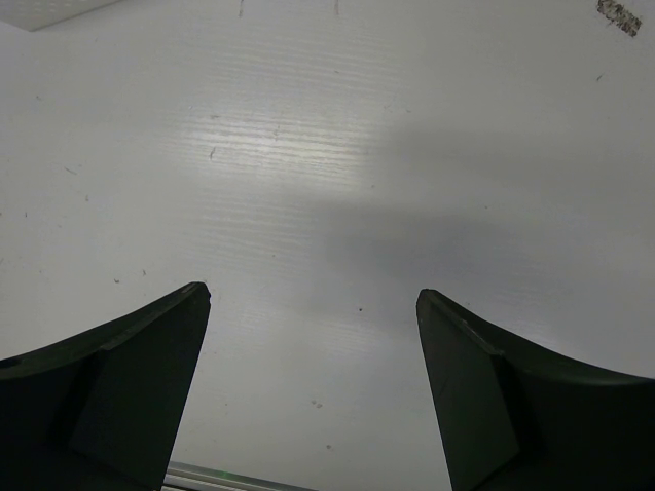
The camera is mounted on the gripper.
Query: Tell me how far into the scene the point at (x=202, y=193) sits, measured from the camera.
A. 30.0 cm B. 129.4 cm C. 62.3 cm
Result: A.
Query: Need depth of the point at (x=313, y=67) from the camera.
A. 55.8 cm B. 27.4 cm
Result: B.
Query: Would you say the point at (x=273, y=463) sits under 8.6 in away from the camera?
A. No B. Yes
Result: A.
